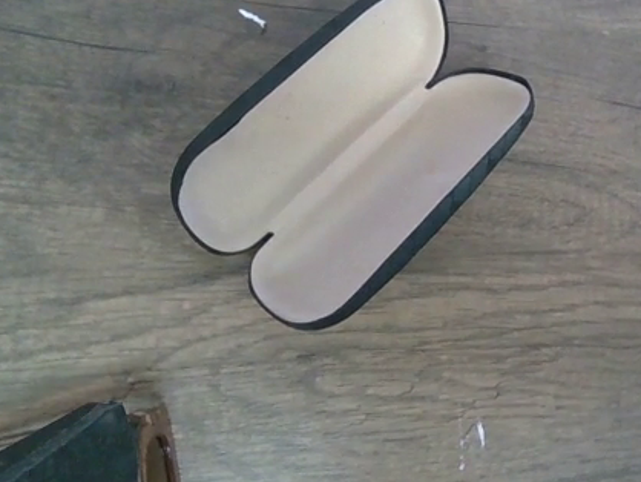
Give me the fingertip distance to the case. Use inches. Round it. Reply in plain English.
My estimate: 8 in.
